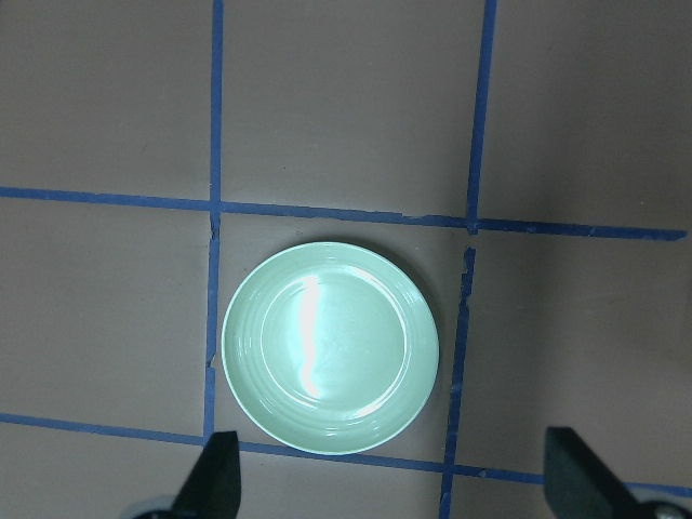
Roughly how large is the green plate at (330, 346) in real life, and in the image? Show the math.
Physical size ≈ 20.6 cm
Opposite edges: (222, 348), (438, 348)
Apparent size = 438 − 222 = 216 px
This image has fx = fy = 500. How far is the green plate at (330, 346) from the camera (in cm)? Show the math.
Distance = focal length × physical size ÷ apparent size = 500 × 20.6 ÷ 216 = 47.7 cm
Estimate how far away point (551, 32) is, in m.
0.432
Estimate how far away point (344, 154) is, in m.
0.463
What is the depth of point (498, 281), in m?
0.466
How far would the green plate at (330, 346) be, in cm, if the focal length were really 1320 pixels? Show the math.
Distance = focal length × physical size ÷ apparent size = 1320 × 20.6 ÷ 216 = 125.9 cm
